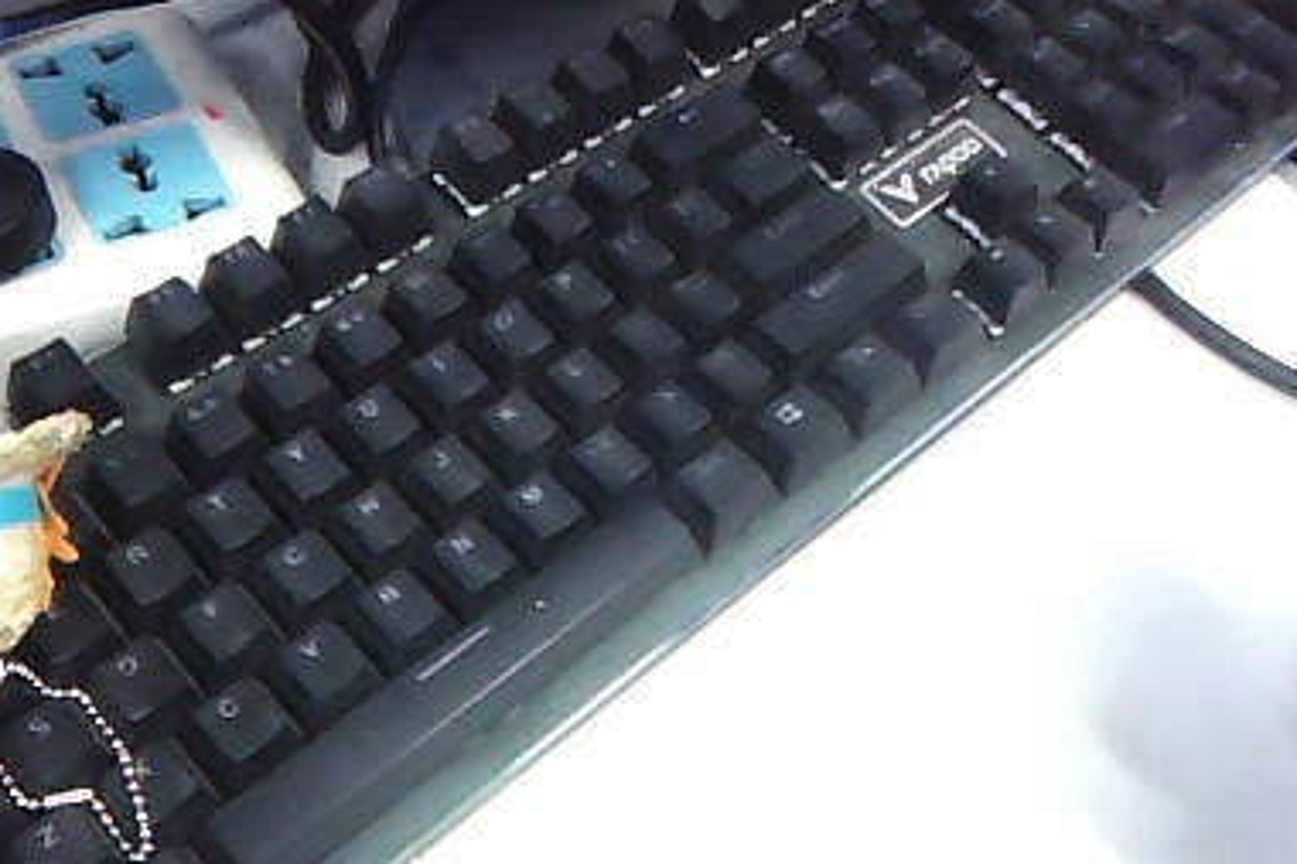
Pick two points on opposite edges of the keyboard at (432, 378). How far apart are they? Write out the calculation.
Physical size ~ 13.1 cm
Edges: (334, 203), (607, 692)
Size in pixels = sqrt((607 - 334)**2 + (692 - 203)**2) = 560 px
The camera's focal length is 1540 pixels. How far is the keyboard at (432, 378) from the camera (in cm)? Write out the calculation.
Distance from the camera = focal length * physical size / size in pixels = 1540 * 13.1 / 560 = 36.0 cm
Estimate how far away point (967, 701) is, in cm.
35.5
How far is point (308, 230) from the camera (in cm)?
35.5
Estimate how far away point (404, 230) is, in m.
0.36
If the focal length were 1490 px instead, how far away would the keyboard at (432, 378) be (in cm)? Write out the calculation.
Distance from the camera = focal length * physical size / size in pixels = 1490 * 13.1 / 560 = 34.9 cm
